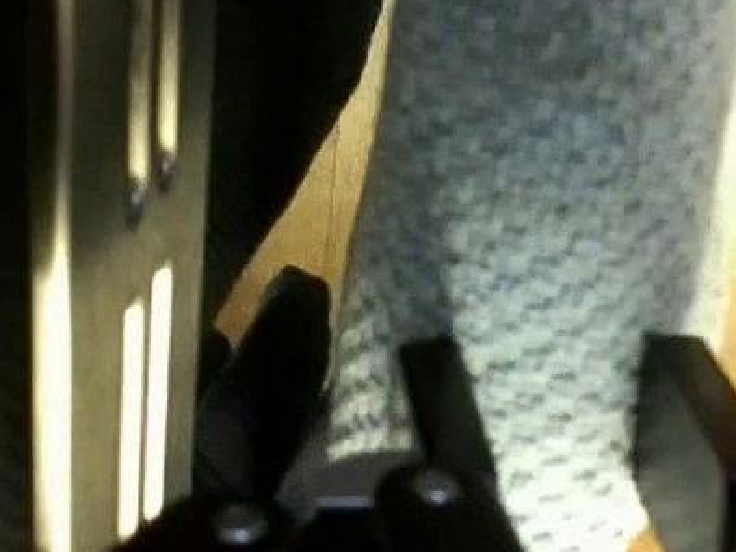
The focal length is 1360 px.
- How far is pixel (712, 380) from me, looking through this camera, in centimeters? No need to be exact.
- 16cm or so.
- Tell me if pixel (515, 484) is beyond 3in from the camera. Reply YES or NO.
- YES
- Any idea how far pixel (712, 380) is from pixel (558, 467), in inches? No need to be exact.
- They're about 1in apart.
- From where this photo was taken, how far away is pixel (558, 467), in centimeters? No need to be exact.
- Roughly 17cm.
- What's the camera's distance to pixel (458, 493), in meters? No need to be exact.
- Roughly 0.13m.
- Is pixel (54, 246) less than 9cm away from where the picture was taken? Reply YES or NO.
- NO
